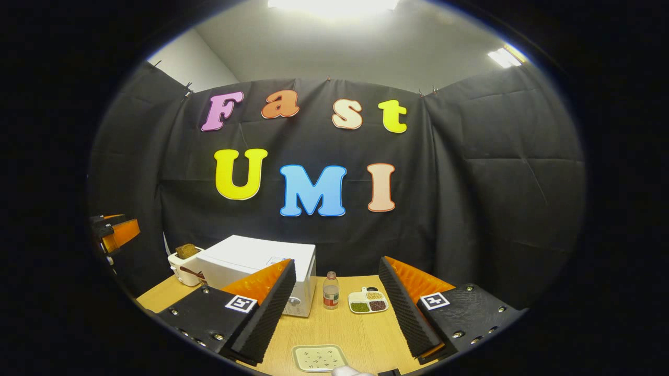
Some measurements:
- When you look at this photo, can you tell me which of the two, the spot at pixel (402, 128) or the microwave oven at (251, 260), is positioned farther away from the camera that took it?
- The spot at pixel (402, 128)
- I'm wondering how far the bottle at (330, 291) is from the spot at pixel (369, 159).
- 74.2 centimeters
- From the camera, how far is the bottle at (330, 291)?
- 48.6 centimeters
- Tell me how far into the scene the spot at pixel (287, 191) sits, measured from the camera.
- 83.0 centimeters
